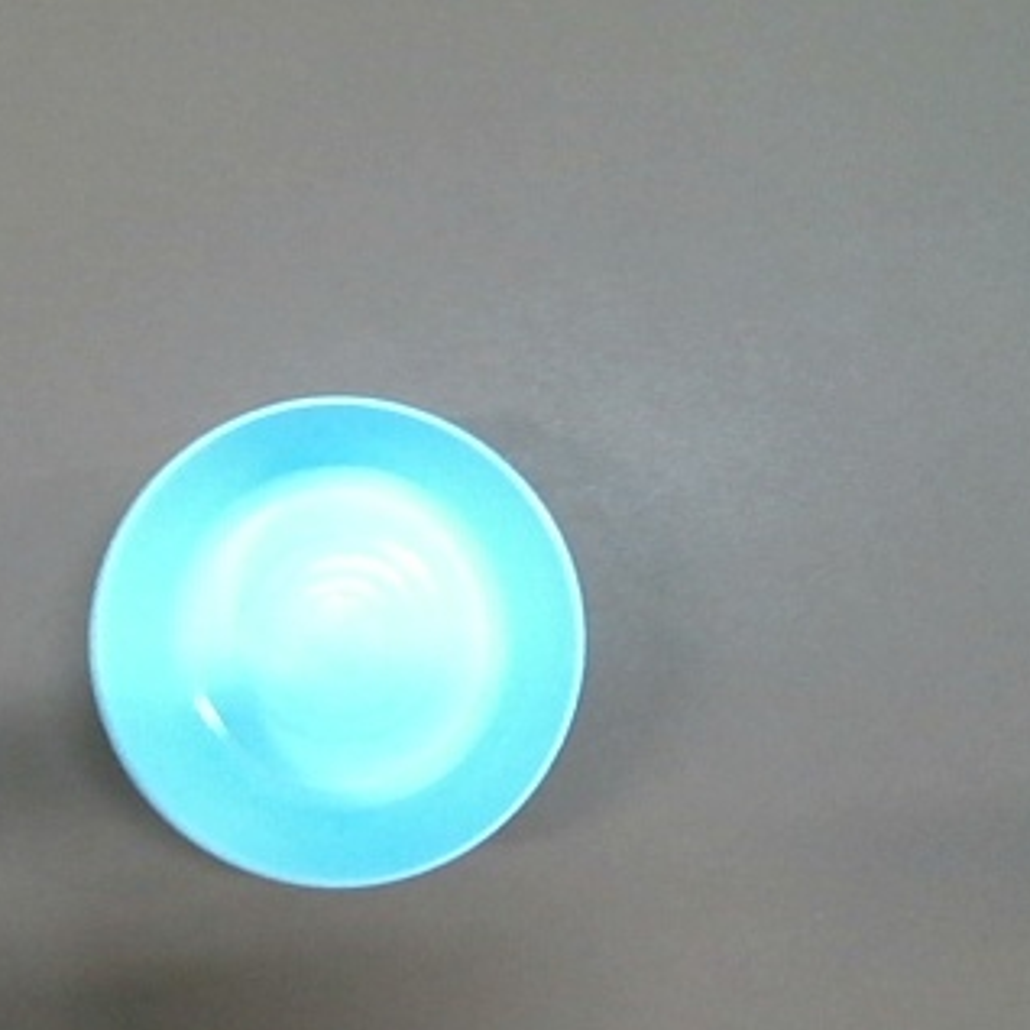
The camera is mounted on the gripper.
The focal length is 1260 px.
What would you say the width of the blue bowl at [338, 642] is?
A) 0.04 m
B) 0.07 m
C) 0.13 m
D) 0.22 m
C) 0.13 m
